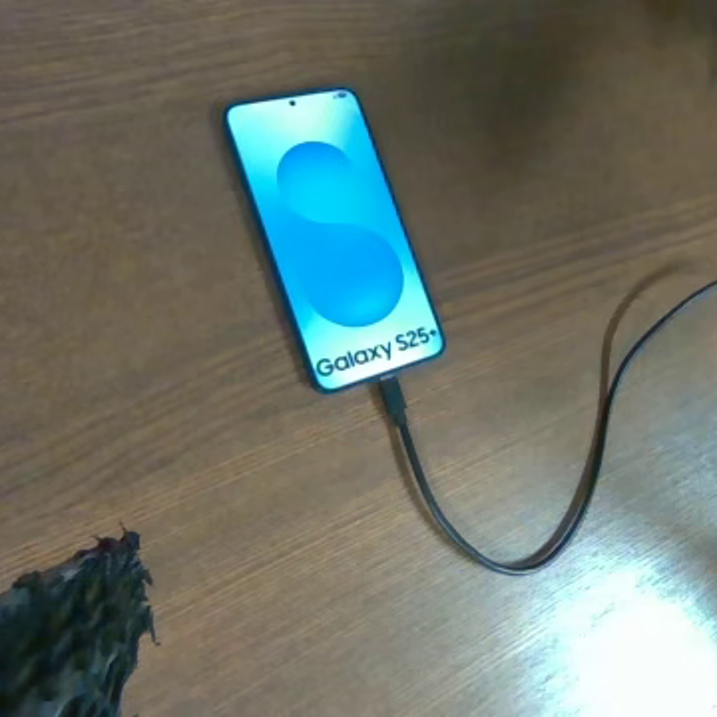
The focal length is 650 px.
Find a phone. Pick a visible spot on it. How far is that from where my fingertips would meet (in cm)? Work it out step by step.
Where the fingertips would meet: pixel (446, 589), depth ≈ 9.5 cm
Phone: pixel (353, 281), depth ≈ 34.4 cm
Forward = object depth − fingertip depth = 34.4 − 9.5 = 24.9 cm
Right of the fingertips ≈ -5.2 cm
Down from the fingertips ≈ -7.6 cm
Distance = √(forward² + right² + down²) = √(24.9² + (-5.2)² + (-7.6)²) = 26.5 cm
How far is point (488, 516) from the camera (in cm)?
35.8
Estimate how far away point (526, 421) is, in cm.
37.7
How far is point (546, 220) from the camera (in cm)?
40.6
